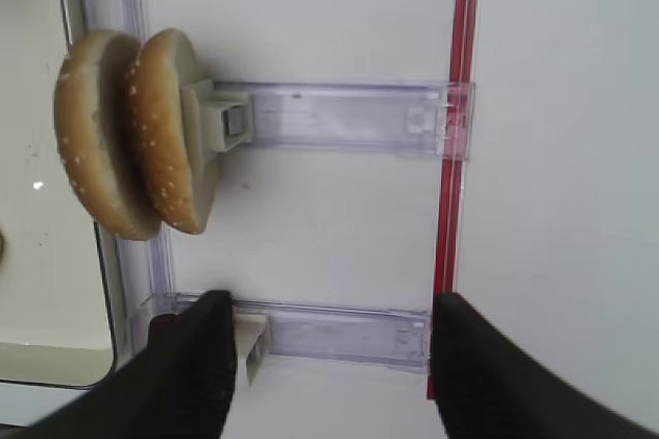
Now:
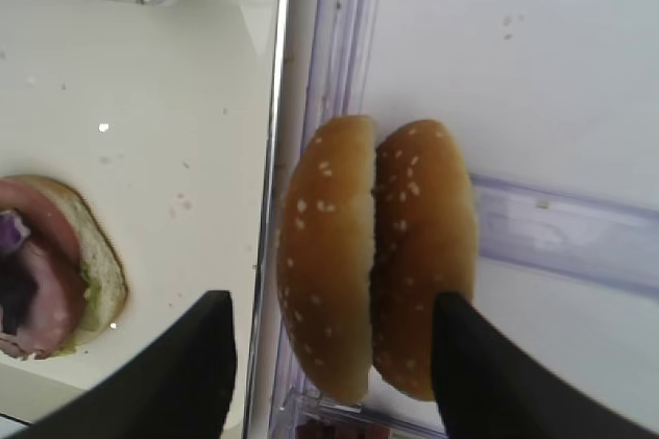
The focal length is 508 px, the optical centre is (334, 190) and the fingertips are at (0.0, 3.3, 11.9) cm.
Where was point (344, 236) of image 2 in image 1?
[75, 91]
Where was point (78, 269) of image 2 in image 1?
out of view
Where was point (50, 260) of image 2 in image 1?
out of view
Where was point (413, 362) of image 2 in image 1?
[164, 190]
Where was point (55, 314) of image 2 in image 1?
out of view
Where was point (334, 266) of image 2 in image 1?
[71, 113]
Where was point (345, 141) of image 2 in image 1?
[85, 37]
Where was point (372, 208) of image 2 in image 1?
[96, 73]
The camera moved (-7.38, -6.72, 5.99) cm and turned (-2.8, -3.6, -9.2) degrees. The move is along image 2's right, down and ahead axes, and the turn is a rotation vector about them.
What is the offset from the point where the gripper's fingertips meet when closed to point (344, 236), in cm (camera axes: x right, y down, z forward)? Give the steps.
Same point in image 1: (75, 91)
Lens distortion: small
Corrected for the turn = (75, 91) rotated by (2.8, 3.6, 9.2) degrees = (132, 31)
Shift in x = 132 - 344 = -212 px
Pixels from centre = 132 - 334 = -202 px
Depth = (focal length · move right - pixels from centre · move ahead) / shift = (508 · (-7.38) - (-202) · 5.99) / (-212) = (-3749.04 - (-1209.98)) / (-212) = -2539.06 / (-212) = 12.0 cm
Right of the camera = (x - centre x) · depth / focal length = (344 - 334) · 12.0 / 508 = 0.2 cm
Down from the camera = (y - centre y) · depth / focal length = (236 - 190) · 12.0 / 508 = 1.1 cm
Offset = (right, down, depth) - fingertips = (0.2, 1.1, 12.0) - (0.0, 3.3, 11.9) = (0.2, -2.2, 0.1) cm
Would closing now pinch that exact spot? no
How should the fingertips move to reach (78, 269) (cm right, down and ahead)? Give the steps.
Same point in image 1: out of view, so can't triangulate
Estimated depth ≈ 23.7 cm
Right of the camera ≈ -11.8 cm
Down from the camera ≈ 3.6 cm
Offset = (right, down, depth) - fingertips = (-11.8, 3.6, 23.7) - (0.0, 3.3, 11.9) = (-11.8, 0.3, 11.8) cm
Would closing now pinch that exact spot? no
